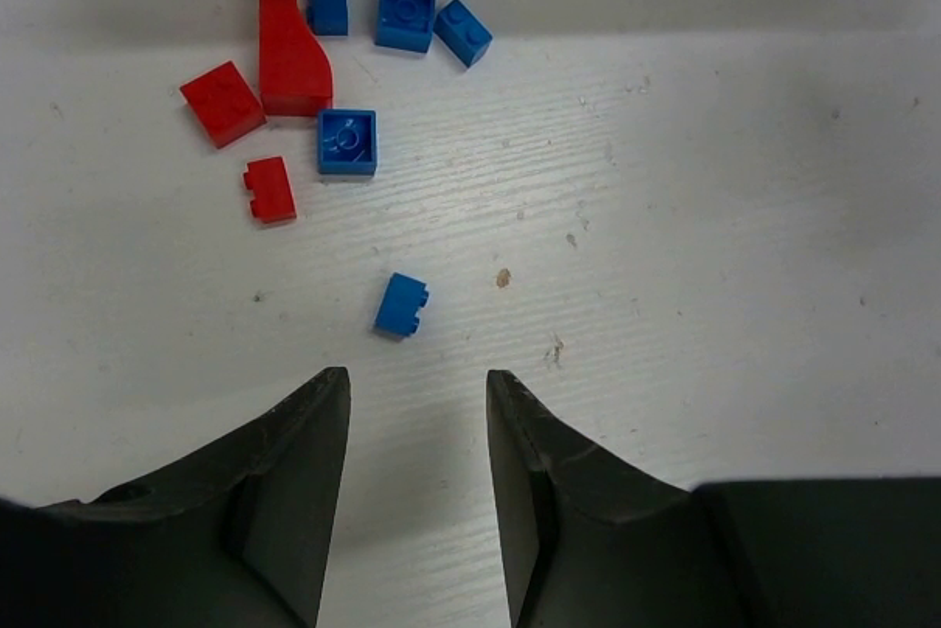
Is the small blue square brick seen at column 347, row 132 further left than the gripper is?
Yes
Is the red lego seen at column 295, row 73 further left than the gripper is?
Yes
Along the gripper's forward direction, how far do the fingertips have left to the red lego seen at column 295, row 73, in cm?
Still 6.9 centimeters.
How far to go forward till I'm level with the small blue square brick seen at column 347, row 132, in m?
Around 0.065 meters forward.
